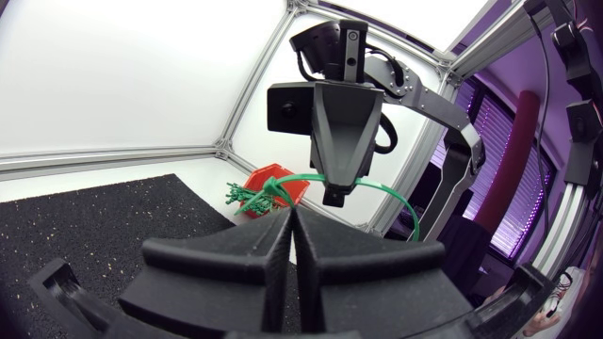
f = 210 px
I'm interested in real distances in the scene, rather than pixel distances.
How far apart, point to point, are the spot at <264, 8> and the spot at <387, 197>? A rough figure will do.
85 centimetres.
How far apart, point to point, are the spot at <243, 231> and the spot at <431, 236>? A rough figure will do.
38 centimetres.
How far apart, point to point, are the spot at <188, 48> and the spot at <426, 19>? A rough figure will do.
75 centimetres.
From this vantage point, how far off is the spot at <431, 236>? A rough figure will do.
30 centimetres.
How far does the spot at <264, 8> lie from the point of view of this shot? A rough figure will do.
68 centimetres.
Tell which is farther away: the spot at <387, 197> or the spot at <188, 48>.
The spot at <387, 197>.
